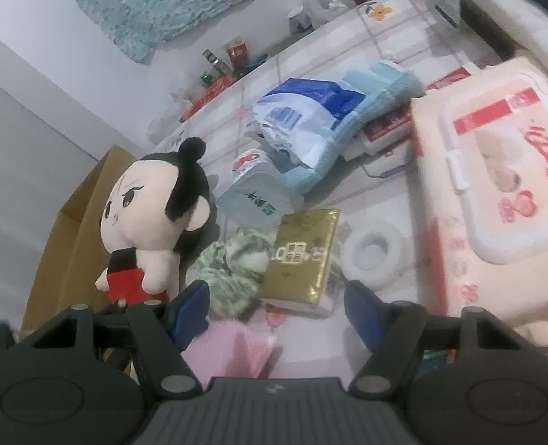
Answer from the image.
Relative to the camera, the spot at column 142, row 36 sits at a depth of 159.5 centimetres.
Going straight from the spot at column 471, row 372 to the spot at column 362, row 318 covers 5.3 centimetres.
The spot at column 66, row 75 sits 127.4 centimetres from the camera.
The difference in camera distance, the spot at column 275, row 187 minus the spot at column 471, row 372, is 24.1 centimetres.
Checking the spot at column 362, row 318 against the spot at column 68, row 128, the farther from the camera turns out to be the spot at column 68, row 128.
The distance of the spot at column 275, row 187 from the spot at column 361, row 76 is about 15.9 centimetres.
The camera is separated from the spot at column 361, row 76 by 32.6 centimetres.
